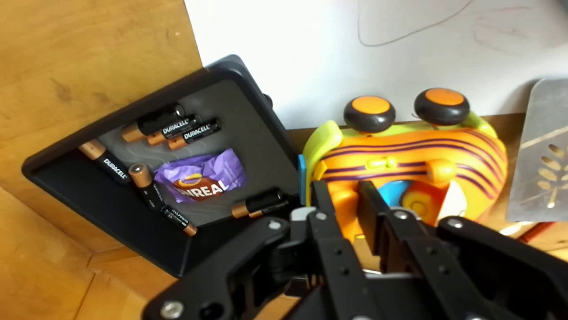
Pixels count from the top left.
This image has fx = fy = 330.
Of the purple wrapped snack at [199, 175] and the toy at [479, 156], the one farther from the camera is the purple wrapped snack.
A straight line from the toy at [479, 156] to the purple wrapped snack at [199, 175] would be 19 centimeters long.
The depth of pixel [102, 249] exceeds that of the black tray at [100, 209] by 11 centimeters.
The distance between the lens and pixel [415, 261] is 9 centimeters.
